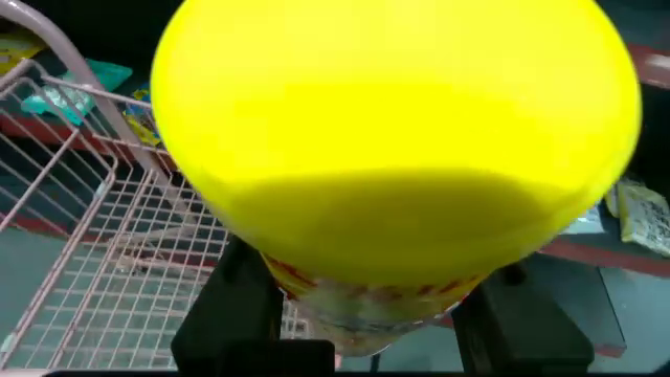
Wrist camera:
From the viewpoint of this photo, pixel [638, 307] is 52.3 inches away.
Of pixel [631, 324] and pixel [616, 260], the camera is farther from pixel [631, 324].
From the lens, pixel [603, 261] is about 31.0 inches away.
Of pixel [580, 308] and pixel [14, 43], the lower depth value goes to pixel [14, 43].
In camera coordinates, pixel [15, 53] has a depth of 31.6 inches.
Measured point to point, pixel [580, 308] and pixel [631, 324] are 12.2 inches apart.
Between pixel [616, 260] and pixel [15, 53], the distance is 58.4 inches.
